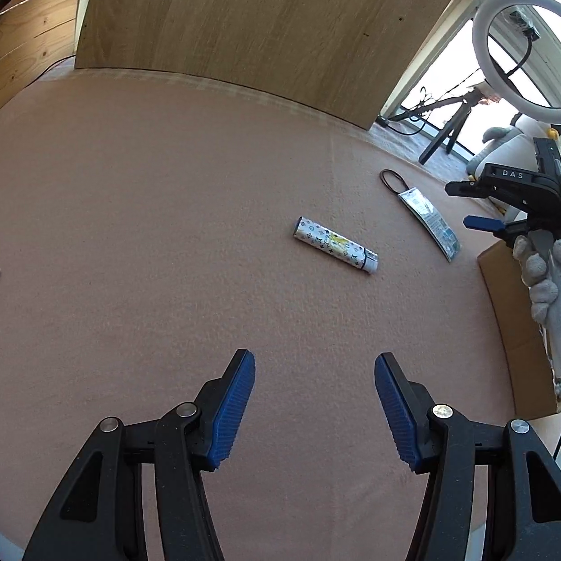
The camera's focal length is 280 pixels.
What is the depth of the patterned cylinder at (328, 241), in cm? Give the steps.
Actual size ≈ 8.3 cm
Opposite edges: (295, 225), (377, 265)
Size in the image = √((377 − 295)² + (265 − 225)²) = 91 px
Depth = focal length × actual size / size in the image = 280 × 8.3 / 91 = 25.5 cm
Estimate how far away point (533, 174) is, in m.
0.188
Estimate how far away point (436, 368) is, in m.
0.239
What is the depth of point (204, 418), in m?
0.071
